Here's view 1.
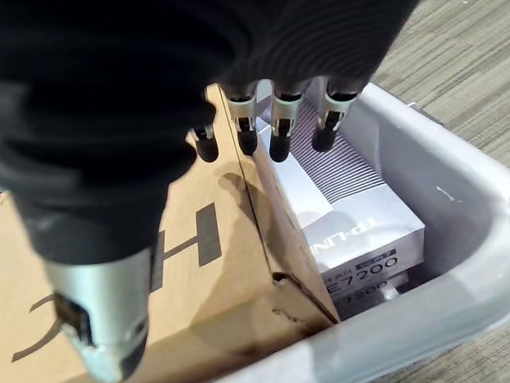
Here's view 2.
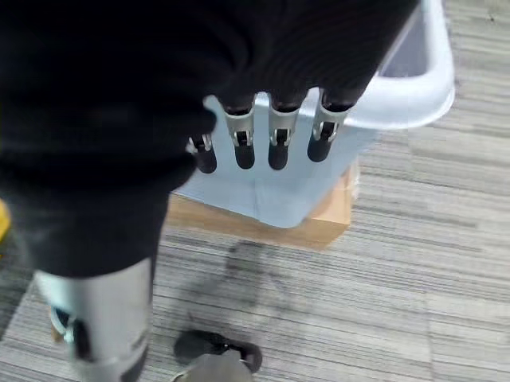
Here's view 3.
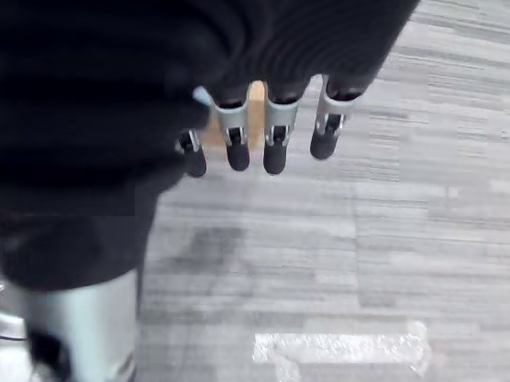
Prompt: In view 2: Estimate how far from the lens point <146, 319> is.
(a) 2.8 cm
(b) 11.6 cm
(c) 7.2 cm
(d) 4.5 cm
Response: (b) 11.6 cm

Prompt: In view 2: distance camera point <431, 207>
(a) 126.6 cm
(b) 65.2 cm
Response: (b) 65.2 cm

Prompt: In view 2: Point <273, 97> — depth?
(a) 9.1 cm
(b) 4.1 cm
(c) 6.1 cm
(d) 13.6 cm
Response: (a) 9.1 cm

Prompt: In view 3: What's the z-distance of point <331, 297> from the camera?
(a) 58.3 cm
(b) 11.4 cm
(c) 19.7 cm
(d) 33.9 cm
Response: (a) 58.3 cm

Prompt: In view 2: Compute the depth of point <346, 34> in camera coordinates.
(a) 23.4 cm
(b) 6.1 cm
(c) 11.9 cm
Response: (b) 6.1 cm

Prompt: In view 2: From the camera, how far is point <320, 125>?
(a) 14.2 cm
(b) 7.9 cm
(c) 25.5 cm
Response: (a) 14.2 cm

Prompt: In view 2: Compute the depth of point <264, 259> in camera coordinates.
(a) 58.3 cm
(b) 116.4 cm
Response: (a) 58.3 cm

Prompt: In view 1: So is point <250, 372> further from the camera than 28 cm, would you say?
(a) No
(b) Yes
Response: (a) No

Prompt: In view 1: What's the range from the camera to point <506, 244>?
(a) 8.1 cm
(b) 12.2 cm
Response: (b) 12.2 cm

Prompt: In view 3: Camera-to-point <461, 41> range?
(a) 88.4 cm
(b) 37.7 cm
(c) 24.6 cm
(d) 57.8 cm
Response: (a) 88.4 cm

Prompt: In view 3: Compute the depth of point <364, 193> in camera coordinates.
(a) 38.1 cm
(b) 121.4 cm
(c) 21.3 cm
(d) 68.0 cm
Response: (d) 68.0 cm

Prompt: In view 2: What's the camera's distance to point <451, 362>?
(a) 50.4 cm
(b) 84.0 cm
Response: (a) 50.4 cm

